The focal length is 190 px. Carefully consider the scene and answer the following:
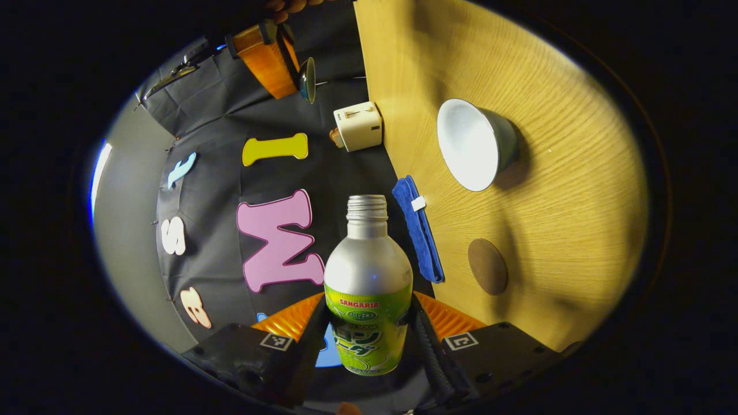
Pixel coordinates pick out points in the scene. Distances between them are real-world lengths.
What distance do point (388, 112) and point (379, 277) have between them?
1.871 ft

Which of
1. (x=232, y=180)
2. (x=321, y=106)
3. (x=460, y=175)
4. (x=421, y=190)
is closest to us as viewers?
(x=460, y=175)

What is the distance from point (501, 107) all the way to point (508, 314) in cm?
24.8

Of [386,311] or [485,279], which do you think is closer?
[386,311]

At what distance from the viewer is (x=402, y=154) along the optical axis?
0.525m

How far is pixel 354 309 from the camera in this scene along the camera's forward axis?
0.092 metres

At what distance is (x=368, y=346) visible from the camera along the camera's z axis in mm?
94

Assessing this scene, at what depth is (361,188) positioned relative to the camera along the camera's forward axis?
0.692 m

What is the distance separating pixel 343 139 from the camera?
2.205 feet

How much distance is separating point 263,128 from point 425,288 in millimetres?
1128

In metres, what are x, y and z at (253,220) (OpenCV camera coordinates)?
(-0.454, 0.041, 0.605)

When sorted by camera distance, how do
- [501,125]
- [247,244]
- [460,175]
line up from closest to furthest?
[501,125] < [460,175] < [247,244]

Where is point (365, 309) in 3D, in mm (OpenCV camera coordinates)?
(-4, 62, 91)

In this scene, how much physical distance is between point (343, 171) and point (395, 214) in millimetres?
276

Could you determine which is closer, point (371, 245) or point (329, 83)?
point (371, 245)

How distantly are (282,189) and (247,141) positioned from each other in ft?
1.447

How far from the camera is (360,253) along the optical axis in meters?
0.102

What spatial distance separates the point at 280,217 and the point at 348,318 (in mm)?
614

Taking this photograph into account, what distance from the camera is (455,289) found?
0.343 metres

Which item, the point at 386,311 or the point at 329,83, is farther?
the point at 329,83

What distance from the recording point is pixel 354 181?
0.701m

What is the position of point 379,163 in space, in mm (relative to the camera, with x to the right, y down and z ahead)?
(24, -215, 732)

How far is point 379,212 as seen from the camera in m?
0.108
